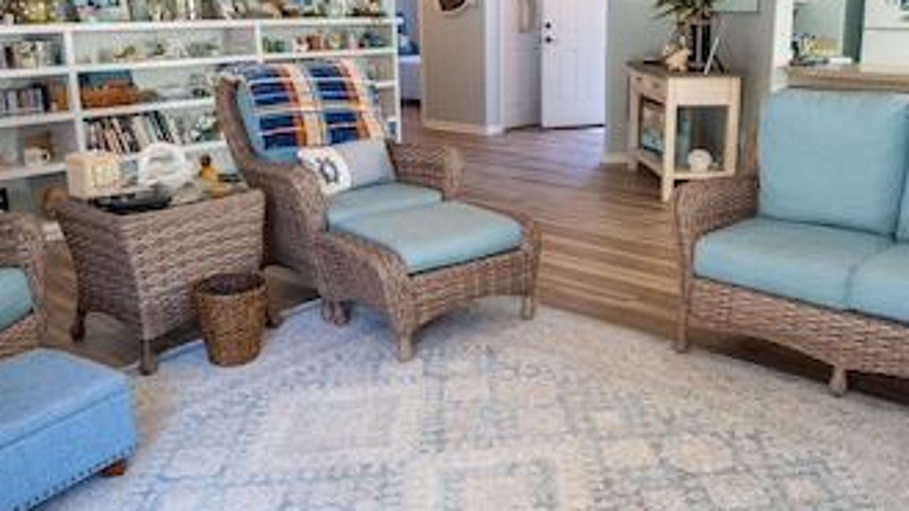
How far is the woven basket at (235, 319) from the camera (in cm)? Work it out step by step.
Edge pixels: (230, 272), (230, 367)
True size ≈ 33.0 cm
Size in pixels = 367 − 272 = 95 px
Focal length ≈ 820 px
Distance = focal length × true size / size in pixels = 820 × 33.0 / 95 = 284.8 cm
